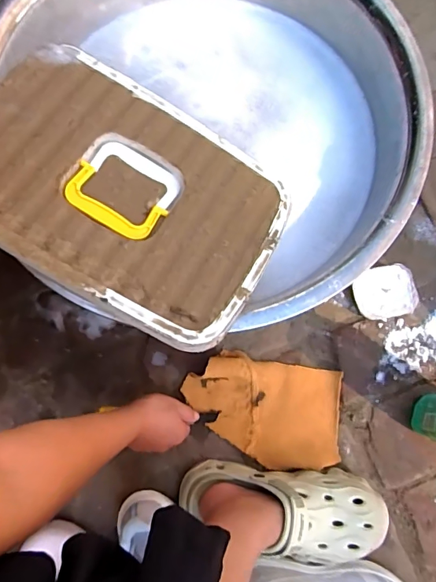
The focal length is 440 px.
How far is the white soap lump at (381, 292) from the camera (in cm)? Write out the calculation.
Endpoints: (355, 302), (415, 284)
True span ≈ 9.7 cm
Apparent span = √((415 - 355)² + (302 - 284)²) = 63 px
Distance = focal length × true span / apparent span = 440 × 9.7 / 63 = 67.7 cm
